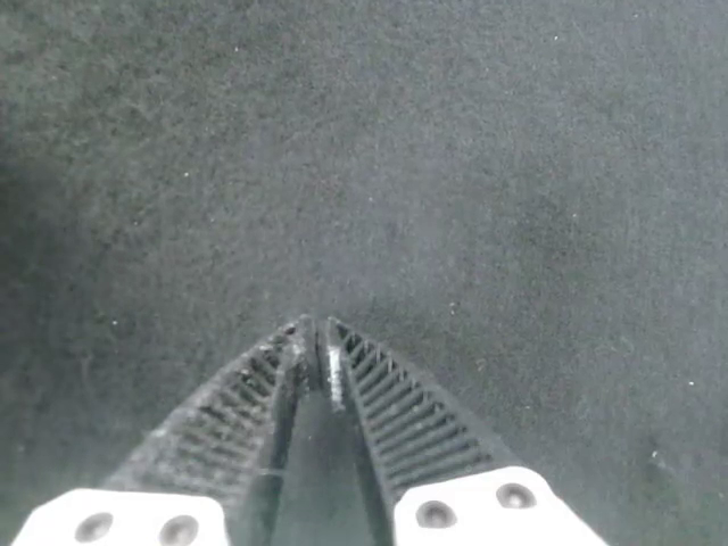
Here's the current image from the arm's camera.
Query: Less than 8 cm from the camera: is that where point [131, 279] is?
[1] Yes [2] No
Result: 2
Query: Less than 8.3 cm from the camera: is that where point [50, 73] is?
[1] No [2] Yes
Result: 1
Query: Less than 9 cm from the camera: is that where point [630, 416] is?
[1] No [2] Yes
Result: 1
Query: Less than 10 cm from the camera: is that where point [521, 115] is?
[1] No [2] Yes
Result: 1
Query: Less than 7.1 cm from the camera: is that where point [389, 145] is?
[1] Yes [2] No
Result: 2
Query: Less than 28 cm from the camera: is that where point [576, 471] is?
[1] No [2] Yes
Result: 2
